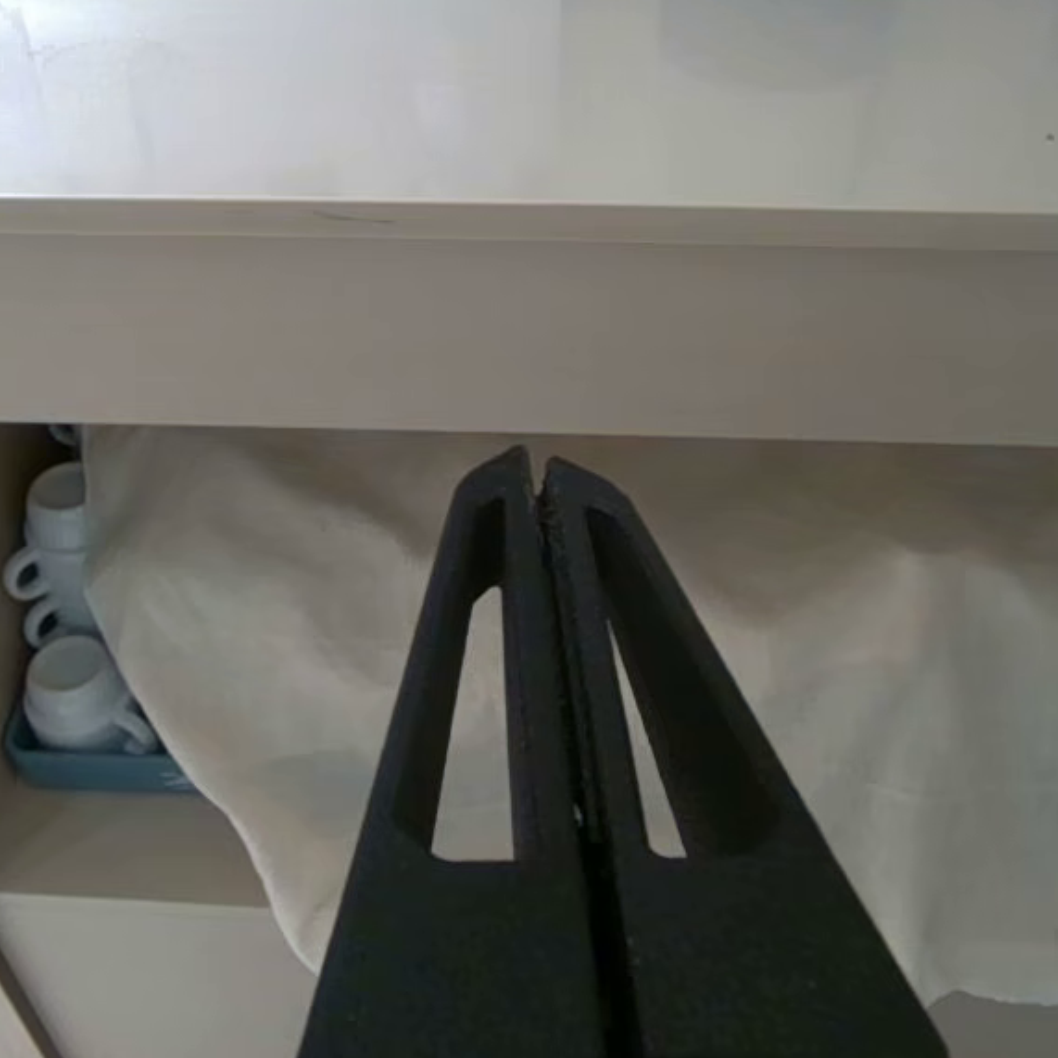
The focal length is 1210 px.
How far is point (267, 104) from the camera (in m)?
0.50
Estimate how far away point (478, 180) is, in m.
0.44
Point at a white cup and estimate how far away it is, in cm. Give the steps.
Pixel: (82, 714)
Edge pixels: (45, 647), (103, 750)
Size in the image = √((103 − 45)² + (750 − 647)²) = 118 px
Physical size ≈ 8.2 cm
Distance = focal length × physical size / size in the image = 1210 × 8.2 / 118 = 84.1 cm
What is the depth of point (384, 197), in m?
0.43
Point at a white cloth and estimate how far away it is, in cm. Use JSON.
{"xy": [962, 599], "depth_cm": 69.5}
